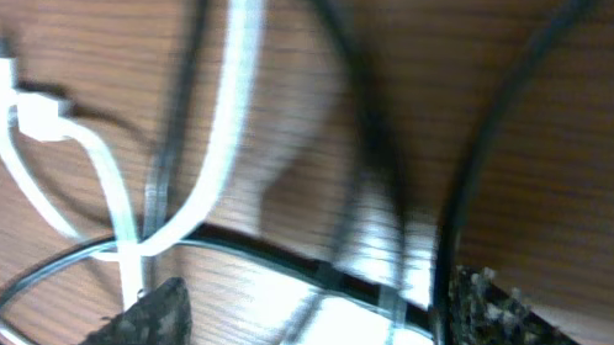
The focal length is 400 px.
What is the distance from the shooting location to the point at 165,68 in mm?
114

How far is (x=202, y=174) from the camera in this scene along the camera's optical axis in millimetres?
118

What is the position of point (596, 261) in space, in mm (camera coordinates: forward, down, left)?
(85, 19, -62)

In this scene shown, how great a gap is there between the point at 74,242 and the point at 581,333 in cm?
16.0

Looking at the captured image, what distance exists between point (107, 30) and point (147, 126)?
0.030 meters

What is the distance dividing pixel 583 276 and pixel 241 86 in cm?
9.3

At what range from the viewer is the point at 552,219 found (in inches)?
3.39

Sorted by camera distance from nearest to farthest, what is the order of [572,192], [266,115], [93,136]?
[572,192], [266,115], [93,136]

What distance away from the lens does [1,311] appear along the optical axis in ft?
0.585

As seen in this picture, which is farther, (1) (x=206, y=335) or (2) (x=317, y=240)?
(1) (x=206, y=335)

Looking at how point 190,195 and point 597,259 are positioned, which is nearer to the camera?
point 597,259

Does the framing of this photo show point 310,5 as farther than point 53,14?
No

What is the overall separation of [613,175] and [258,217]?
84mm

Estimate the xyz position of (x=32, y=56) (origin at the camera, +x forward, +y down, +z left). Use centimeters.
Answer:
(13.2, -3.9, 9.1)

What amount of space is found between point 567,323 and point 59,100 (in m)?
0.159

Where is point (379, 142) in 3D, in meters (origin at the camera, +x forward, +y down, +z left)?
(0.096, -0.007, -0.017)

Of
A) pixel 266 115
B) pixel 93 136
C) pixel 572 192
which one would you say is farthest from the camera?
pixel 93 136

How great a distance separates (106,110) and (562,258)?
0.132 meters

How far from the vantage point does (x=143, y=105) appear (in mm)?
120

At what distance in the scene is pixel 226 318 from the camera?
5.09 inches

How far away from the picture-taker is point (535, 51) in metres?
0.080

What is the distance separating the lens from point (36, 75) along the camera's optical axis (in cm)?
13.4

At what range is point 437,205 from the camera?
3.72 inches
